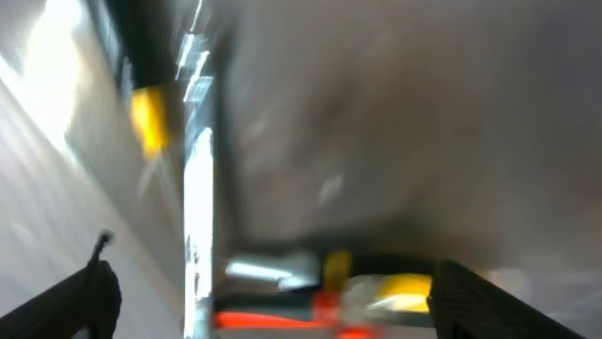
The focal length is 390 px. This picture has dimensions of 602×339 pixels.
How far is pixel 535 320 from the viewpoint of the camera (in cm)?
7.3

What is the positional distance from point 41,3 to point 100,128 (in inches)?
2.00

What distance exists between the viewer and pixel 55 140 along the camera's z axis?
6.09 inches

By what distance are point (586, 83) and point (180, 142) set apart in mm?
159

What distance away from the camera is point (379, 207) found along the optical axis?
0.172 meters

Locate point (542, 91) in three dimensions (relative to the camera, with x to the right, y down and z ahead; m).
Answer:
(0.092, -0.030, 0.155)

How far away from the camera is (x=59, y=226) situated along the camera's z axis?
0.562ft

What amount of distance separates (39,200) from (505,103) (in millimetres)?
200

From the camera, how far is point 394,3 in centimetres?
13.9

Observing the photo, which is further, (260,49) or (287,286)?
(287,286)

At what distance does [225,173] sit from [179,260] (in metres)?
0.050

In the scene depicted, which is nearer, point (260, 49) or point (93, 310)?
point (93, 310)

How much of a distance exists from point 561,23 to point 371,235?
0.108 m

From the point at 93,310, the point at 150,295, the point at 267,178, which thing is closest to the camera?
the point at 93,310

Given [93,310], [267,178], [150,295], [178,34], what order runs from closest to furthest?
[93,310] → [178,34] → [267,178] → [150,295]

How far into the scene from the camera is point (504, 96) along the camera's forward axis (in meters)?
0.155

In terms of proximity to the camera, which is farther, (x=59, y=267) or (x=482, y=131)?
(x=59, y=267)

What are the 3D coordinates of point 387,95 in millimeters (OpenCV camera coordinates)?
(33, -29, 153)

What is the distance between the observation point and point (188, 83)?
0.148 m

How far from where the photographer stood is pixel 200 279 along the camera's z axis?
0.160m

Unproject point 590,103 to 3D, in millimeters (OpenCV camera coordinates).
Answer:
(112, -26, 157)

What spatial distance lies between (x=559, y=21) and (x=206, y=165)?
0.142 meters

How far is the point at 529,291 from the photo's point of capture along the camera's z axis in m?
0.192
